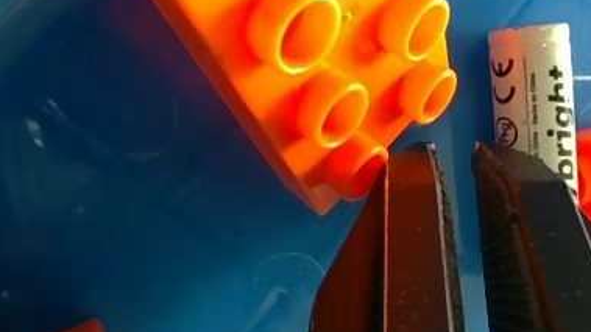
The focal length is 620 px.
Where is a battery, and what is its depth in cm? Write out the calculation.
Location: (529, 56)
Edge pixels: (494, 112), (573, 107)
Size in the image = sqrt((573 - 494)^2 + (112 - 107)^2) = 79 px
Physical size: about 1.4 cm
Depth = focal length * physical size / size in the image = 620 * 1.4 / 79 = 11.0 cm
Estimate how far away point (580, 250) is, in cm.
6.8
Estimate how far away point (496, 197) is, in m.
0.085
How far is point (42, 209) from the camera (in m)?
0.081
